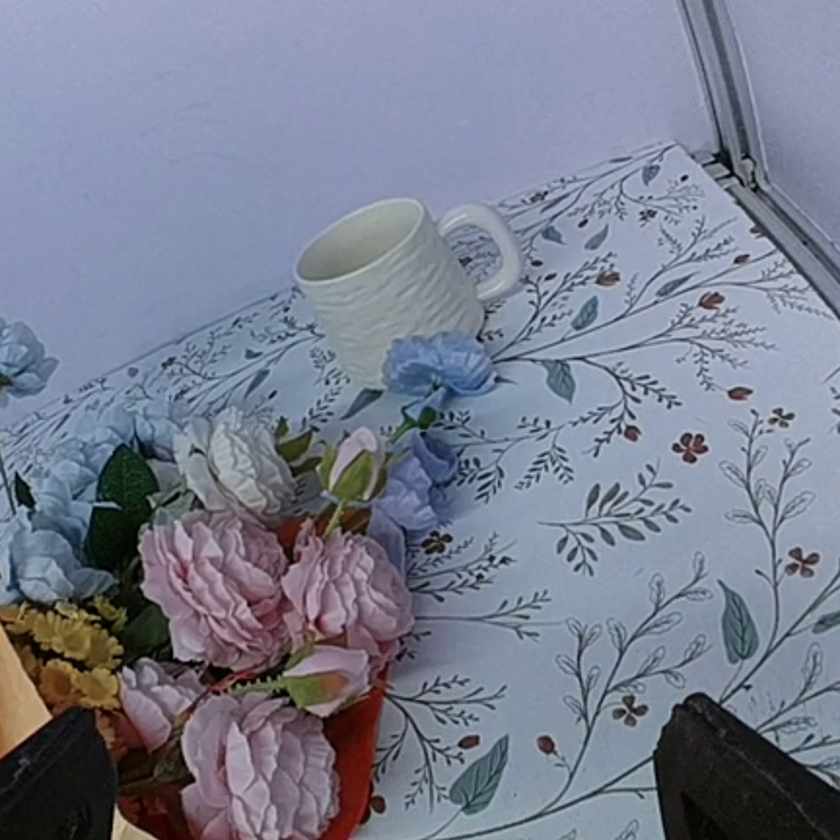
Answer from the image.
Is the flowers @ (247, 588) lost if only the left half of the frame is kept?
Answer:
No.
Which direction, left or right, in the image should the flowers @ (247, 588) be carried to place it onto the cream mug?
Answer:
Right.
